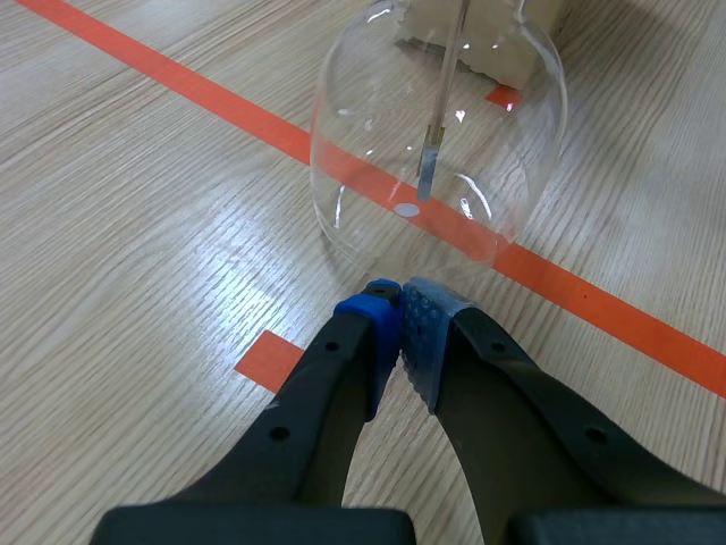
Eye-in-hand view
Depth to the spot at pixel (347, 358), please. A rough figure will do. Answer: about 99 mm
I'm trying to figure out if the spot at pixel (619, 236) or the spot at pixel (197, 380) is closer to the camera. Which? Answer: the spot at pixel (197, 380)
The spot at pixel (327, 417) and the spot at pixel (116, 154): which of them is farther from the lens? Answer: the spot at pixel (116, 154)
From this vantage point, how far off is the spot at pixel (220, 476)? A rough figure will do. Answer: about 68 mm
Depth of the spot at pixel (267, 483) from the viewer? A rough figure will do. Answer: about 67 mm
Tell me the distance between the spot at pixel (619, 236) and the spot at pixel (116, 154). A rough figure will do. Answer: about 252 mm
